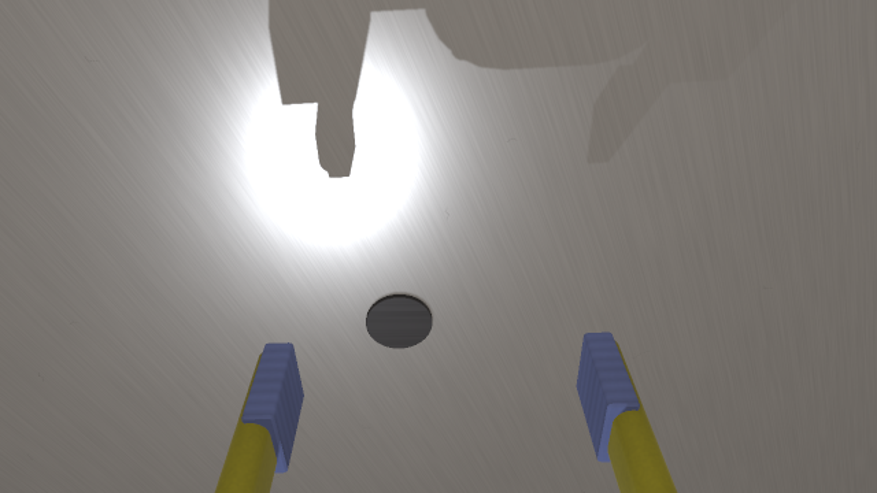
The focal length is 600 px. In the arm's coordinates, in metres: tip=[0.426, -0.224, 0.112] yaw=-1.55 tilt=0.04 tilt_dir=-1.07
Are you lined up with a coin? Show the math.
Coin: pixel (399, 321)
Spot straight below the gripper: (427, 223)
Offset right in the image: about -0.011 m
Offset up in the image: about -0.038 m
Image right, in the arm's axes = (cos(yaw), sin(yaw)) = (cos(-1.55), sin(-1.55)) = (0.021, -1.000)
Image up, in the arm's axes = (-sin(yaw), cos(yaw)) = (1.000, 0.021)
Move = offset right * image right + offset up * image up = -0.011 * (0.021, -1.000) + (-0.038) * (1.000, 0.021) = (-0.038, 0.010) m
Goal = tip + move = (0.426, -0.224) + (-0.038, 0.010) = (0.388, -0.214) m
Distance to move = sqrt((-0.038)^2 + 0.010^2) = 0.039 m
Lined up (within 0.02 m)? 0.039 >= 0.02, so no
